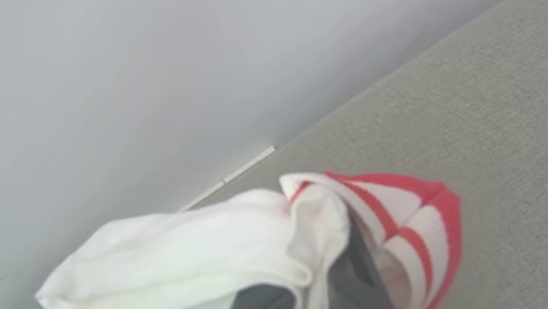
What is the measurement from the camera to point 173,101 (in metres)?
0.492

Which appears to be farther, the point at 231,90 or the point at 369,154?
the point at 231,90

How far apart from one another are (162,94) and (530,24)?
1.211 ft

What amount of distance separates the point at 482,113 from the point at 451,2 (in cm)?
30.7

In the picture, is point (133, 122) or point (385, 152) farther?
point (133, 122)

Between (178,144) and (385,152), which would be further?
(178,144)

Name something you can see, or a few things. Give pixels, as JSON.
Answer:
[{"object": "garment", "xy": [182, 274]}]

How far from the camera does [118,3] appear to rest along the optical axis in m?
0.394

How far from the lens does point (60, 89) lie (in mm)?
429

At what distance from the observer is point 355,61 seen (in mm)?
567

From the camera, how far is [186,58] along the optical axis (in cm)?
46.1

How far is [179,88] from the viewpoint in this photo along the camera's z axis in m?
0.485

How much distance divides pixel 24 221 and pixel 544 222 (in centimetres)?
54.1

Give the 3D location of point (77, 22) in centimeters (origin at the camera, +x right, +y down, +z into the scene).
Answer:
(-16.8, -11.2, 39.2)

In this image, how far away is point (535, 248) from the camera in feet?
0.832

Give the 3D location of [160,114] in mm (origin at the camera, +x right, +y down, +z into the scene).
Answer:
(-126, -44, 499)

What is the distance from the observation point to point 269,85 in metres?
0.535

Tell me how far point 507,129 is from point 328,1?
0.856ft
